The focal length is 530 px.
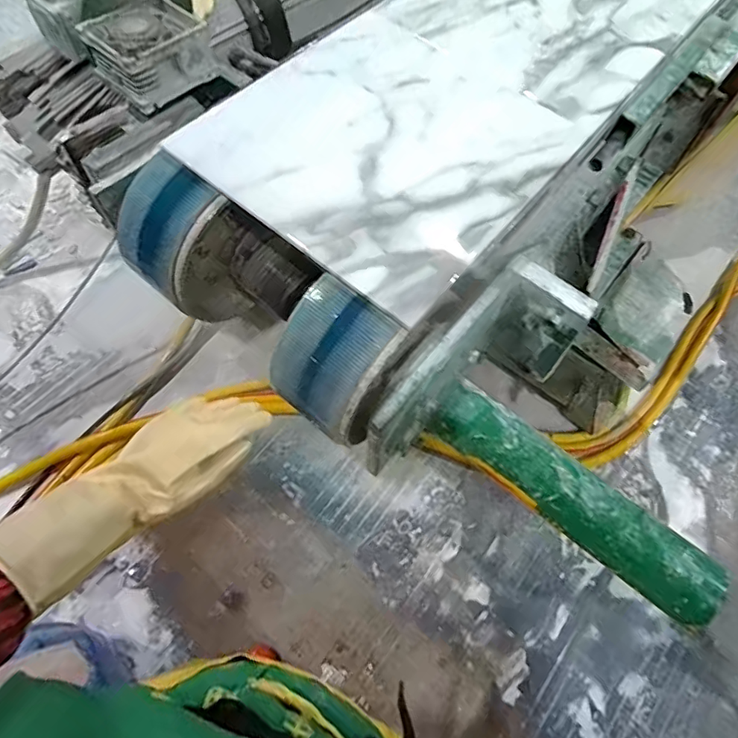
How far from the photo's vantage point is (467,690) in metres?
1.15

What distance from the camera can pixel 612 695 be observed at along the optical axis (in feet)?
3.79

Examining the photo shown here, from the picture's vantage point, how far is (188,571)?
124.6cm

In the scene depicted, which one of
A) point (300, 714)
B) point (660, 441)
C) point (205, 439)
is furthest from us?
point (660, 441)

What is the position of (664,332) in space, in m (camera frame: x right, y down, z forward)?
(0.635, -0.079, 1.106)

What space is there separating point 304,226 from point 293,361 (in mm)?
176

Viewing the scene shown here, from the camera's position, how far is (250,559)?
1257mm

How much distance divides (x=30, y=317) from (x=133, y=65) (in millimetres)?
982

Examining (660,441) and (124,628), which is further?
(660,441)

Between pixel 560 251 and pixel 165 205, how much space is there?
670 mm

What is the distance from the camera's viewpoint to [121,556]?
1.25 m

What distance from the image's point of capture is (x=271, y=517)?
1295mm

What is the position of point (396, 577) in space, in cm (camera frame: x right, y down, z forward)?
(6.5, 46.5, 124.0)

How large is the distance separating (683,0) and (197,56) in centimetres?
90.0

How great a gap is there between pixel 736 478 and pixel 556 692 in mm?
710

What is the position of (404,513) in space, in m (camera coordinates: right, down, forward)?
(0.088, 0.338, 1.294)

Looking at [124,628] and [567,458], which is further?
[124,628]

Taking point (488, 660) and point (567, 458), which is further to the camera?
point (488, 660)

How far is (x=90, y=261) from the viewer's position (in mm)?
1565

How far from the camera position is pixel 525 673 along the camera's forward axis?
3.824ft

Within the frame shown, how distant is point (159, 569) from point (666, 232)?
1.74 m

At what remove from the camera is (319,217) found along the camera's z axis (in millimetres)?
694

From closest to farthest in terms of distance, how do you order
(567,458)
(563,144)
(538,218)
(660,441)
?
(567,458) < (563,144) < (538,218) < (660,441)
